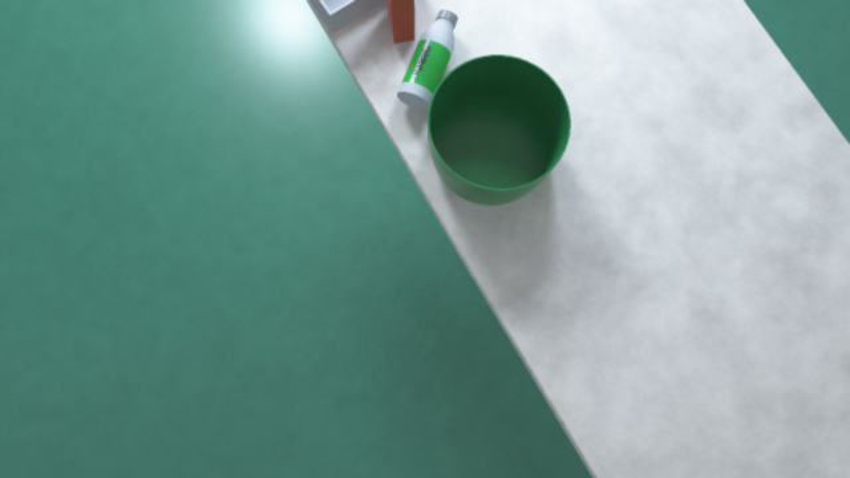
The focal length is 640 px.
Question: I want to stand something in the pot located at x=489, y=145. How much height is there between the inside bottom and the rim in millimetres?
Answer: 105

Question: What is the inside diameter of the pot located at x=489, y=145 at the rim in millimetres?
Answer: 176

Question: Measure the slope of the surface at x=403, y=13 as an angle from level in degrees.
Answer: 90

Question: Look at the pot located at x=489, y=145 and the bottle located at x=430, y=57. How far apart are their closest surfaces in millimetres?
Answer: 13

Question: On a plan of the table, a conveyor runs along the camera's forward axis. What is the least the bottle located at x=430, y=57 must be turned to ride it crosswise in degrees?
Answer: 69

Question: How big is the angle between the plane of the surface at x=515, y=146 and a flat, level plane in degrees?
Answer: 0

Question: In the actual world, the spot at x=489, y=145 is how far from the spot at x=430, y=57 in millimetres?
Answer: 145

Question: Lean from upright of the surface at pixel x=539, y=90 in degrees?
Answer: 3

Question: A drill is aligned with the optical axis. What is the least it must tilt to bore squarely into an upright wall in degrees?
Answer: 79

